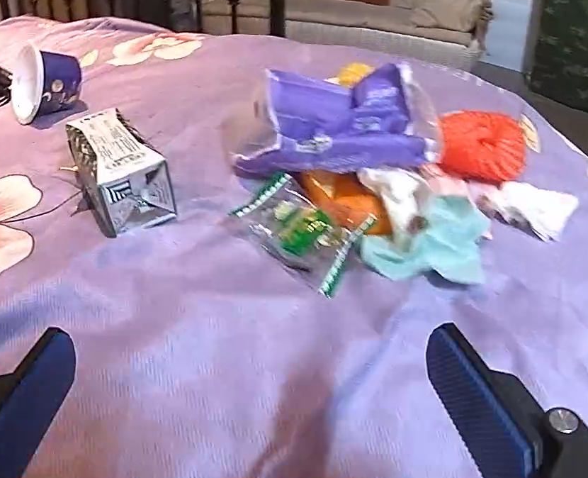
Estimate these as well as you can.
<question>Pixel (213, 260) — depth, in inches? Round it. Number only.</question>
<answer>10</answer>
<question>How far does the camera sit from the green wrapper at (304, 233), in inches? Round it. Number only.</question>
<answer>11</answer>
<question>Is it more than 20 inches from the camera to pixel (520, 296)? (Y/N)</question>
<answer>N.</answer>
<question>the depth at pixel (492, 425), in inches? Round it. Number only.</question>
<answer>3</answer>
